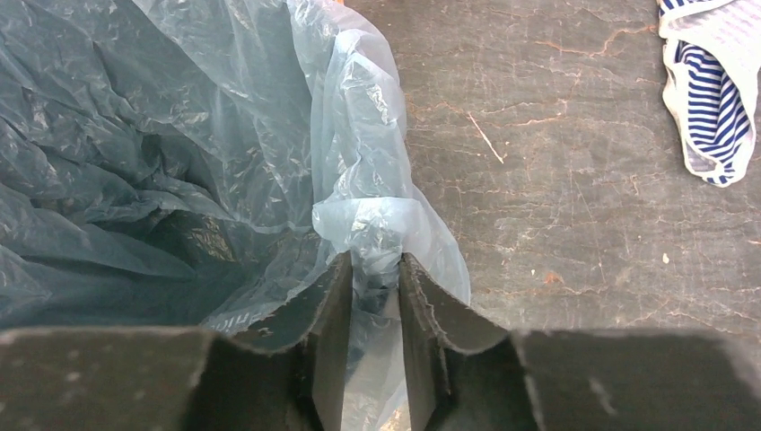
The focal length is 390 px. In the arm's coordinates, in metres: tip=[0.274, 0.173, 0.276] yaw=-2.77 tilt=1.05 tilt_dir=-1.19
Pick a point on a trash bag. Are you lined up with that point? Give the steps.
Trash bag: pixel (205, 163)
Spot straight below the gripper: (374, 260)
Error right in the picture ≈ -0.136 m
Error up in the picture ≈ 0.081 m
Picture right, in the arm's axes = (cos(yaw), sin(yaw)) = (cos(-2.77), sin(-2.77)) = (-0.932, -0.363)
Picture up, in the arm's axes = (-sin(yaw), cos(yaw)) = (0.363, -0.932)
Move = error right × picture right + error up × picture up = -0.136 × (-0.932, -0.363) + 0.081 × (0.363, -0.932) = (0.156, -0.026) m
Goal = tip + move = (0.274, 0.173) + (0.156, -0.026) = (0.430, 0.147) m
Distance to move = √(0.156² + (-0.026)²) = 0.158 m
Lined up (within 0.02 m)? 0.158 ≥ 0.02, so no
